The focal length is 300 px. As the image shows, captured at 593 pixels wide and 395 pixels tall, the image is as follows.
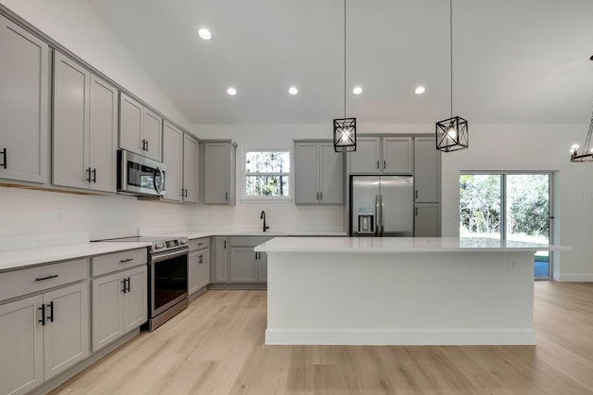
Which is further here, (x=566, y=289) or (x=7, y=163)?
(x=566, y=289)

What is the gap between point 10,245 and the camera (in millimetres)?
2308

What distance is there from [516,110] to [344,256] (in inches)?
172

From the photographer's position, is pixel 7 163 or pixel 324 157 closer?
pixel 7 163

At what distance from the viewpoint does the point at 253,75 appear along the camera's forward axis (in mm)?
4369

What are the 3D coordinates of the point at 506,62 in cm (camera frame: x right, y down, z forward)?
(286, -183, 411)

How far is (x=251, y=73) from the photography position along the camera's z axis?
14.2 ft

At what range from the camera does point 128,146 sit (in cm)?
326

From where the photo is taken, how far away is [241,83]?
4.53m

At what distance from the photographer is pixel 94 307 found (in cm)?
232

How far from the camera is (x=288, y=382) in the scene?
2.14 metres

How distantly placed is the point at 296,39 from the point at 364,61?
101 cm

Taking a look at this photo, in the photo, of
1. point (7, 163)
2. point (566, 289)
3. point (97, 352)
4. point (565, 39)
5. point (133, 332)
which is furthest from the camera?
point (566, 289)

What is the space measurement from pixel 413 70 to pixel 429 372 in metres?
3.76

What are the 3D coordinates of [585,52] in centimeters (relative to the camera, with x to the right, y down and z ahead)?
(376, -188, 393)

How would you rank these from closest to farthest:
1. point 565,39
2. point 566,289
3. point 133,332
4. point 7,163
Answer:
point 7,163, point 133,332, point 565,39, point 566,289

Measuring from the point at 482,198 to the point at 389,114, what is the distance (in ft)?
7.62

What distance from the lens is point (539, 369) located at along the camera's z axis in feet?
7.58

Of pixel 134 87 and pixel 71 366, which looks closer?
pixel 71 366

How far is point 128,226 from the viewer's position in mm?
3791

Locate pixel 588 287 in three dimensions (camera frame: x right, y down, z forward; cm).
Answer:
(470, 145, 487)

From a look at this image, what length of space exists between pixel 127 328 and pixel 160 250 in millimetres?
803

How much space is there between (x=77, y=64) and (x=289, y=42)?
2.35 metres
